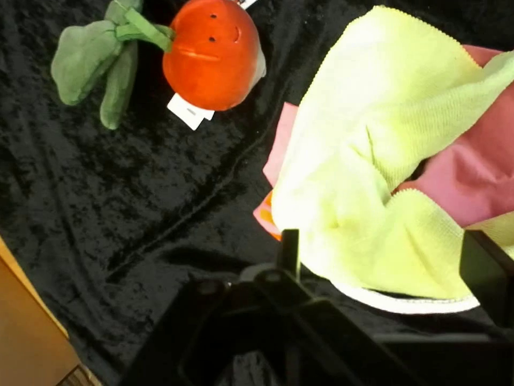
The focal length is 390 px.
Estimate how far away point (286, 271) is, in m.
0.125
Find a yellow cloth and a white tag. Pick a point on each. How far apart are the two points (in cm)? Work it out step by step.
Yellow cloth: pixel (402, 91), depth ~ 26.6 cm
White tag: pixel (181, 111), depth ~ 36.4 cm
Difference in the image plane ~ 18.2 cm
Depth difference = 36.4 - 26.6 = 9.8 cm
Total distance = sqrt(difference in the image plane**2 + depth difference**2) = sqrt(18.2**2 + 9.8**2) = 20.7 cm
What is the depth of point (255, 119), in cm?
35.0
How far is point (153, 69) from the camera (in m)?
0.358
